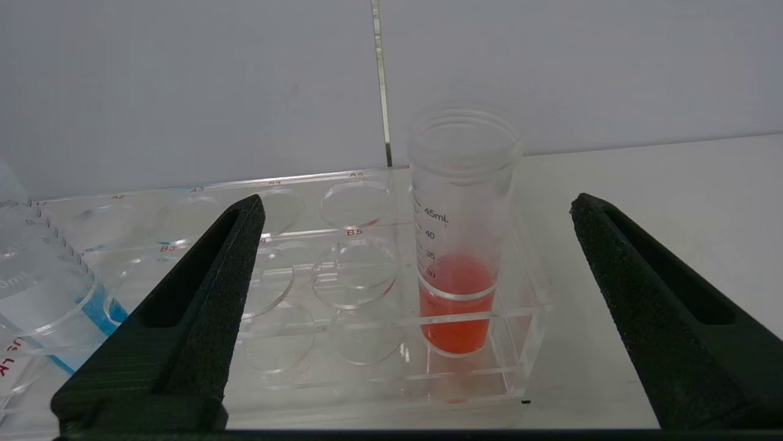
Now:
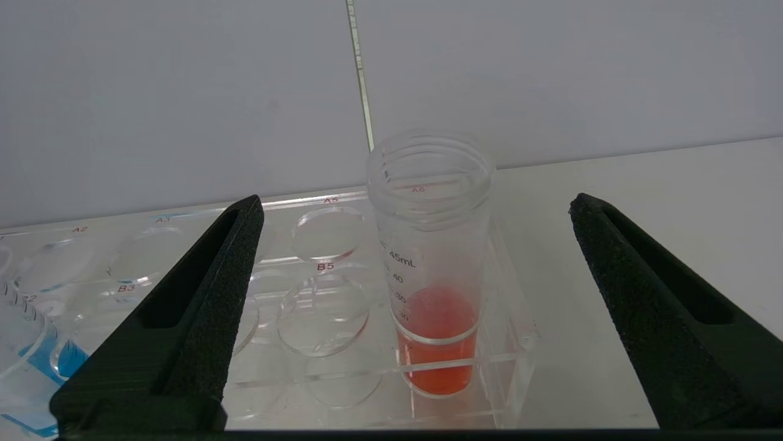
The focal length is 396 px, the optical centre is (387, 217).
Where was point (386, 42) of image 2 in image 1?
[405, 31]
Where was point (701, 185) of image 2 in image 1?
[699, 178]
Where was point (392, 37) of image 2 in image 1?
[411, 26]
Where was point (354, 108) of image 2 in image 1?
[371, 94]
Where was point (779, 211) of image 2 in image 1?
[771, 203]
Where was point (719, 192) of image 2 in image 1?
[715, 184]
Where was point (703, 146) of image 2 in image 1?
[701, 141]
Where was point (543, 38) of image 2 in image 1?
[554, 32]
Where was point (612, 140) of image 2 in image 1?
[615, 133]
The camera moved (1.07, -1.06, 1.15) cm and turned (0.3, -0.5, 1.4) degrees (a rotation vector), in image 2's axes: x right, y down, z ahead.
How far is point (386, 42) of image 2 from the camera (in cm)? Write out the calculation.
In image 1: (405, 31)
Lens distortion: small
Corrected for the turn = (405, 31) rotated by (-0.3, 0.5, -1.4) degrees = (404, 33)
Shift in x = 404 - 386 = 18 px
Pixels from centre = 404 - 387 = 17 px
Depth = (focal length × move right - pixels from centre × move ahead) / shift = (396 × 1.07 - 17 × 1.15) / 18 = (423.72 - 19.55) / 18 = 404.17 / 18 = 22.5 cm
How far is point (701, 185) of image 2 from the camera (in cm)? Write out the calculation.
In image 1: (699, 178)
Lens distortion: small
Corrected for the turn = (699, 178) rotated by (-0.3, 0.5, -1.4) degrees = (703, 172)
Shift in y = 172 - 185 = -13 px
Pixels from centre = 172 - 217 = -45 px
Depth = (focal length × move down - pixels from centre × move ahead) / shift = (396 × (-1.06) - (-45) × 1.15) / (-13) = (-419.76 - (-51.75)) / (-13) = -368.01 / (-13) = 28.3 cm
